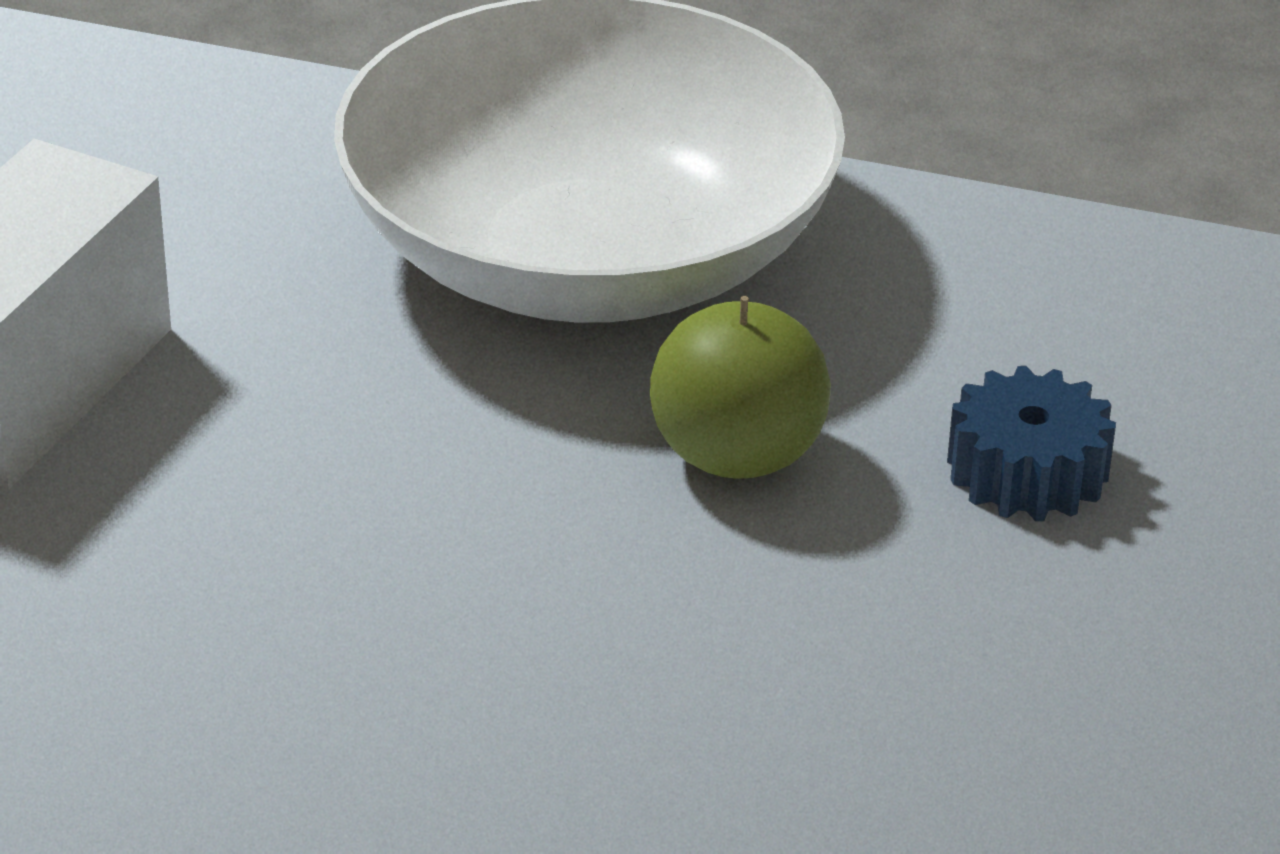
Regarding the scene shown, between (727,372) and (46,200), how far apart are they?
0.240m

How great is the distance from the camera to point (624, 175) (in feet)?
4.131

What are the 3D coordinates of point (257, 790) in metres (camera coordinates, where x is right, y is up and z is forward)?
(-0.115, -0.109, 1.007)

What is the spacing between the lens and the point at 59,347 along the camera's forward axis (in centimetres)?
111.8

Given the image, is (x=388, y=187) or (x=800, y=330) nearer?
(x=800, y=330)

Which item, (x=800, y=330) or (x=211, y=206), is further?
(x=211, y=206)

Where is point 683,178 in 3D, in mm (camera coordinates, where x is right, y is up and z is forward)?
(16, 93, 1256)

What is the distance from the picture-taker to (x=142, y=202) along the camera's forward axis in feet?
3.744

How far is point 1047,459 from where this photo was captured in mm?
1100

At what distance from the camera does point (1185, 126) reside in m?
2.422

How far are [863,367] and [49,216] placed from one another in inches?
11.25

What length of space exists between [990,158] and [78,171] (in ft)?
4.325

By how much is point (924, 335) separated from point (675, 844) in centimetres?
26.9

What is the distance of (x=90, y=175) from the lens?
1146 millimetres

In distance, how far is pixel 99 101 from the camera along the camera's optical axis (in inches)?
51.21

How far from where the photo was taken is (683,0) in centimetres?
254.7

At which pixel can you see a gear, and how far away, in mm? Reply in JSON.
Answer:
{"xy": [1031, 443], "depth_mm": 1107}

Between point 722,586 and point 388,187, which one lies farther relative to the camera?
point 388,187
